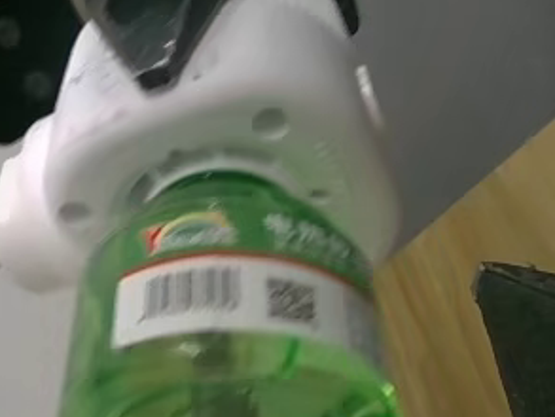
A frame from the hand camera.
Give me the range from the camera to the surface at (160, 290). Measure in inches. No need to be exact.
3 in
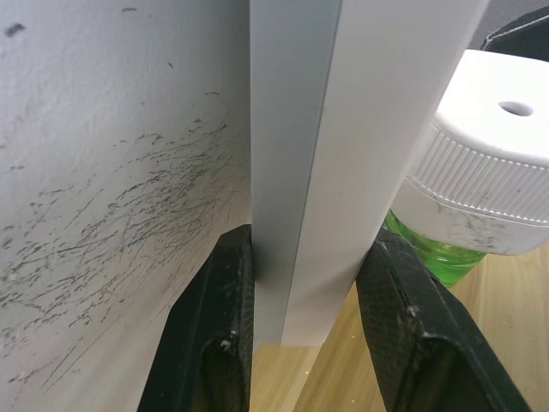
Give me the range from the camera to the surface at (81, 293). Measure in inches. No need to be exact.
3 in
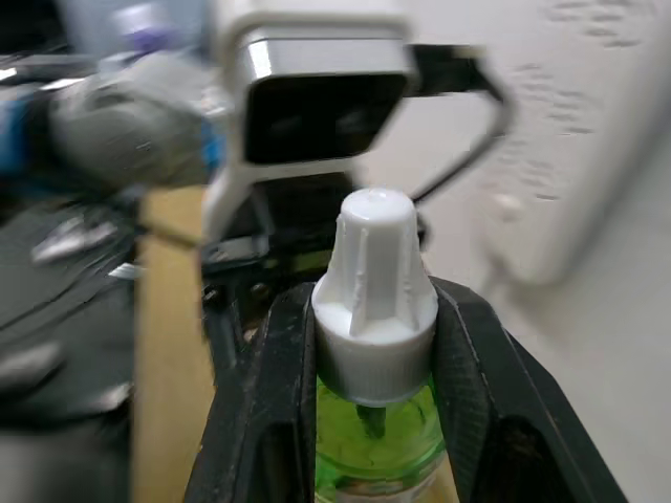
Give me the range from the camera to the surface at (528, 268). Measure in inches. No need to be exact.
11 in
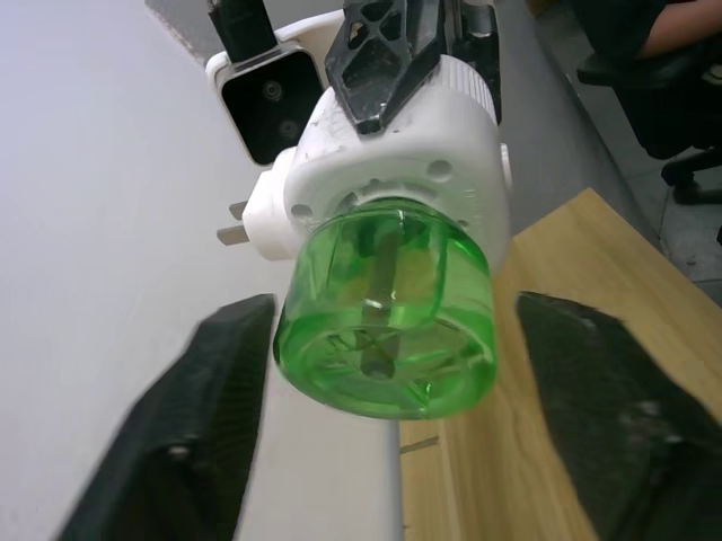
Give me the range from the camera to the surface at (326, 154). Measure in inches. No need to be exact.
4 in
